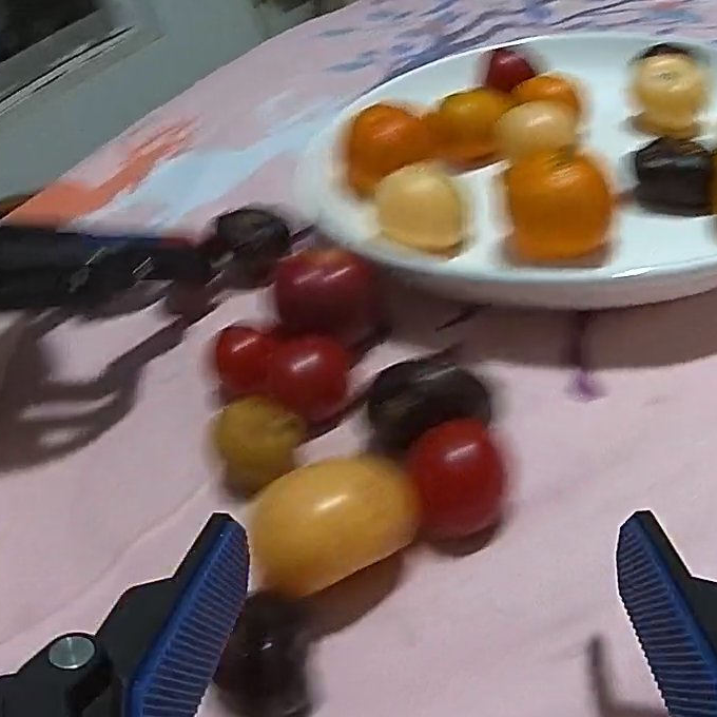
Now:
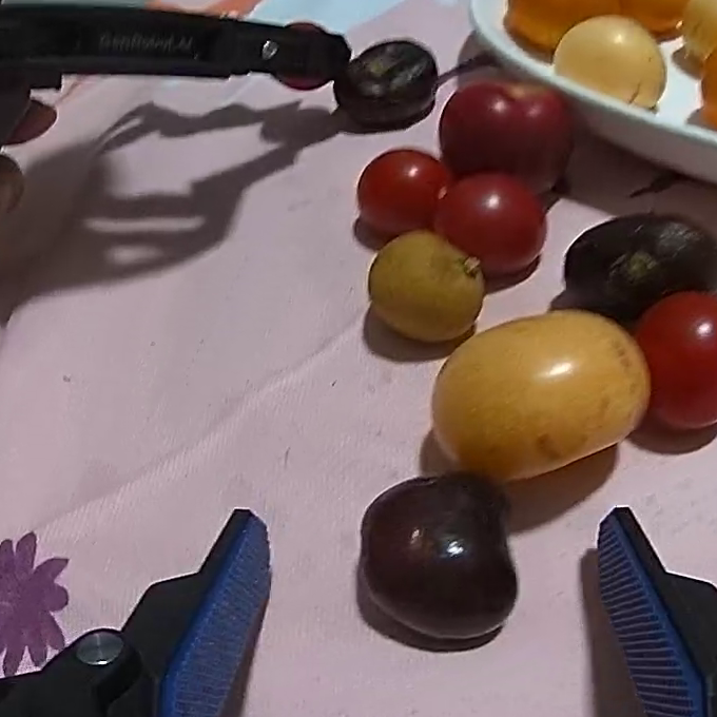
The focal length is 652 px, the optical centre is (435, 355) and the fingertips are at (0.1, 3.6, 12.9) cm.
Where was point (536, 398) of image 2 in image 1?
[298, 533]
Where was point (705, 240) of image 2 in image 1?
[460, 376]
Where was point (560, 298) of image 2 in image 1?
[365, 436]
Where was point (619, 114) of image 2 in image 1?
[406, 266]
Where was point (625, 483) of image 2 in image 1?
[416, 585]
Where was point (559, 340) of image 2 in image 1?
[321, 483]
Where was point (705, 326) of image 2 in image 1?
[458, 450]
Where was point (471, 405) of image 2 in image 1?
[262, 540]
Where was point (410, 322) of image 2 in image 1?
[247, 471]
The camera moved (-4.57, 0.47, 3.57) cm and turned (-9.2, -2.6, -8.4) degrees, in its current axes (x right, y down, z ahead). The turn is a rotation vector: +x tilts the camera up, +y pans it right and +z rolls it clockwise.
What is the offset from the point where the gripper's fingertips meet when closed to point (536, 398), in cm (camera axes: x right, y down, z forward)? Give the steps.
Same point in image 1: (298, 533)
Lens distortion: small
Without the rotation = (298, 533) rotated by (9.2, 2.6, 8.4) degrees = (316, 405)
Parallax in x = 316 - 536 = -220 px
Pixels from centre = 316 - 435 = -119 px
Depth = (focal length * move right - pixels from centre * move ahead) / parallax = (652 * (-4.57) - (-119) * 3.57) / (-220) = (-2979.64 - (-424.83)) / (-220) = -2554.81 / (-220) = 11.6 cm
Right of the camera = (x - centre x) * depth / focal length = (536 - 435) * 11.6 / 652 = 1.8 cm
Down from the camera = (y - centre y) * depth / focal length = (398 - 355) * 11.6 / 652 = 0.8 cm
From the fingertips = (right, down, depth) - fingertips = (1.8, 0.8, 11.6) - (0.1, 3.6, 12.9) = (1.7, -2.8, -1.3) cm
Would the fingertips close on that exact spot? no
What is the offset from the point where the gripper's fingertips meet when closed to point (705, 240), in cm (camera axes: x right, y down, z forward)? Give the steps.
Same point in image 1: (460, 376)
Lens distortion: too large to triangulate
Estimated depth: about 13.8 cm
Right of the camera: about 6.2 cm
Down from the camera: about -2.6 cm
From the fingertips = (right, down, depth) - fingertips = (6.2, -2.6, 13.8) - (0.1, 3.6, 12.9) = (6.1, -6.2, 0.9) cm
Would the fingertips close on that exact spot? no
